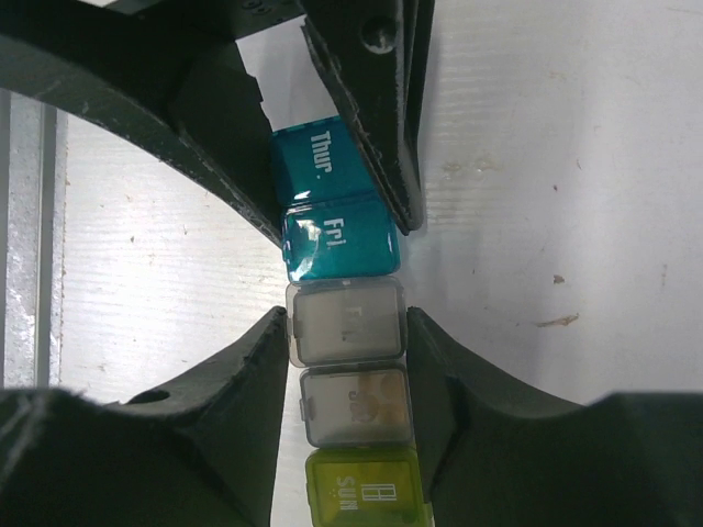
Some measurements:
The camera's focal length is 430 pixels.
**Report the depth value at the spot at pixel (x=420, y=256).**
The camera sees the spot at pixel (x=420, y=256) at a depth of 17.5 cm.

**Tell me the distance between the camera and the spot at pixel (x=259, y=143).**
In this image, the depth of the spot at pixel (x=259, y=143) is roughly 15.1 cm.

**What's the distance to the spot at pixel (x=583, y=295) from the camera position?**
The spot at pixel (x=583, y=295) appears at a camera distance of 16.2 cm.

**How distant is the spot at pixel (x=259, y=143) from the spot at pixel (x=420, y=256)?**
A string stretched from the spot at pixel (x=420, y=256) to the spot at pixel (x=259, y=143) would measure 7.6 cm.

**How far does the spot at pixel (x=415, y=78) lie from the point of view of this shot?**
The spot at pixel (x=415, y=78) is at a depth of 14.2 cm.

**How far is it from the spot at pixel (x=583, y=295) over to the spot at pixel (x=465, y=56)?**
As the crow flies, the spot at pixel (x=583, y=295) to the spot at pixel (x=465, y=56) is 10.5 cm.

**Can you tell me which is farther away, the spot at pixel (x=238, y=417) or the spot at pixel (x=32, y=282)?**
When the spot at pixel (x=238, y=417) and the spot at pixel (x=32, y=282) are compared by camera distance, the farther is the spot at pixel (x=32, y=282).

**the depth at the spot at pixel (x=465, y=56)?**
The distance between the lens and the spot at pixel (x=465, y=56) is 17.0 cm.

